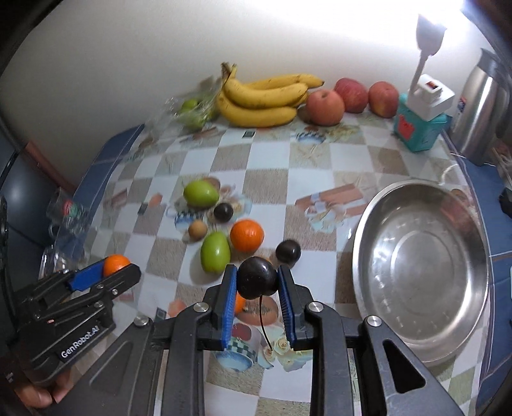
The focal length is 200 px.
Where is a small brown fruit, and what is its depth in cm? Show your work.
Position in the image: (197, 229)
Edge pixels: (189, 238), (204, 223)
Apparent size = sqrt((204 - 189)**2 + (238 - 223)**2) = 21 px
Physical size ~ 2.9 cm
Distance from the camera = focal length * physical size / apparent size = 200 * 2.9 / 21 = 27.6 cm
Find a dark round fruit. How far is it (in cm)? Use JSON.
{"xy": [257, 277], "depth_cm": 11.2}
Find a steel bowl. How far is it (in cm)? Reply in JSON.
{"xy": [419, 272], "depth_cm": 17.4}
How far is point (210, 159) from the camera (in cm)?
33.4
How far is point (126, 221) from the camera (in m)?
0.321
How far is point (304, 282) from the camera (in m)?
0.209
